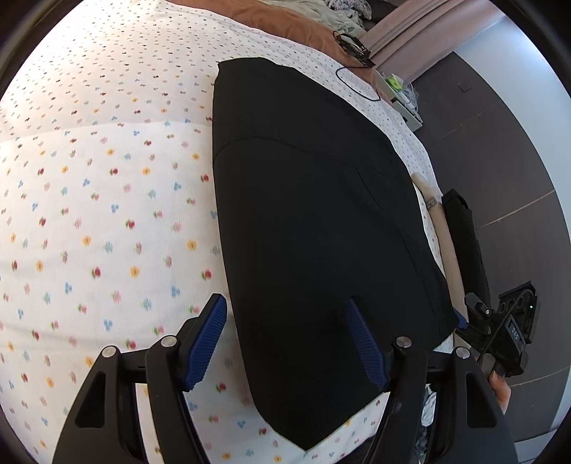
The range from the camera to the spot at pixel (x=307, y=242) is 15 centimeters.
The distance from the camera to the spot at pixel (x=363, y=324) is 9 centimeters.
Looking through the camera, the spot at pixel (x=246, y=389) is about 14 centimeters away.
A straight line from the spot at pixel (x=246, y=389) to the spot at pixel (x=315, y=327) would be 8 centimeters long.
